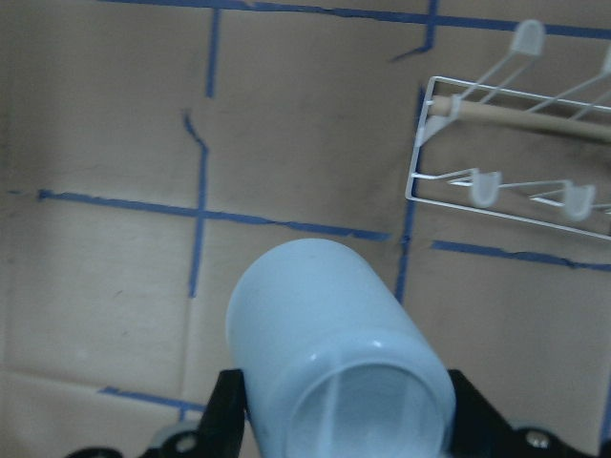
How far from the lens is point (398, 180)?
0.485 metres

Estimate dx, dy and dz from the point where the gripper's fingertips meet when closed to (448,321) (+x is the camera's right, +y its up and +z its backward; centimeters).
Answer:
(14.1, -4.5, -33.0)

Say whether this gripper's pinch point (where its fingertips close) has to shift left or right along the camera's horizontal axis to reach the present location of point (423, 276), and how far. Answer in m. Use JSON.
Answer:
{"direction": "right", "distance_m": 0.114}

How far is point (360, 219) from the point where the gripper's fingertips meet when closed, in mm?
344

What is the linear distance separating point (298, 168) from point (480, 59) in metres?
0.225

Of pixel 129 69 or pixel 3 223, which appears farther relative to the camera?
pixel 3 223

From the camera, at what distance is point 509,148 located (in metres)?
0.468

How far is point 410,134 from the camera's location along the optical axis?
480 mm

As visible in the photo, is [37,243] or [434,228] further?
[37,243]

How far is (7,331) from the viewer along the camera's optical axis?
1.849ft

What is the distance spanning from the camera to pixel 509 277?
0.477 metres

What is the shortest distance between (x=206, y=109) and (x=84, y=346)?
1.089ft

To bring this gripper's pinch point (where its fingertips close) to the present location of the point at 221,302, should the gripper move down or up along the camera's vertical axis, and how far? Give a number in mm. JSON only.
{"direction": "down", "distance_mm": 31}

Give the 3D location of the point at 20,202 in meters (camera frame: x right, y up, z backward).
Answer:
(-0.361, 0.029, -0.546)

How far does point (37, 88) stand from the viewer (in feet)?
1.744

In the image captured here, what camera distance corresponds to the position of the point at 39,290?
21.75 inches

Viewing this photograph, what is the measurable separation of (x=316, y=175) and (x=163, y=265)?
0.698ft

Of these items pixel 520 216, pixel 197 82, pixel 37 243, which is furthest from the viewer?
pixel 37 243

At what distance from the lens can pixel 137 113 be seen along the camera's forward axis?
518 millimetres

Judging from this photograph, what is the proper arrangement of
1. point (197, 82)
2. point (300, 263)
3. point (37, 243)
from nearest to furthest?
point (300, 263) → point (197, 82) → point (37, 243)

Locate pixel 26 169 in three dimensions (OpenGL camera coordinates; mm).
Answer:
(-351, 70, -542)

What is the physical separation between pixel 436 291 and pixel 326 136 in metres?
0.211

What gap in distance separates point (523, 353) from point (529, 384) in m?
0.035

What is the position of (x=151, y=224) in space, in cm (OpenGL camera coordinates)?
(-19.1, 0.2, -52.7)

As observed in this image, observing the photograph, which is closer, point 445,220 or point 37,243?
point 445,220

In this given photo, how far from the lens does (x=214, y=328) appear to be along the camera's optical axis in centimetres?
52.6

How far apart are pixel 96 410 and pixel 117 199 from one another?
26.9 centimetres
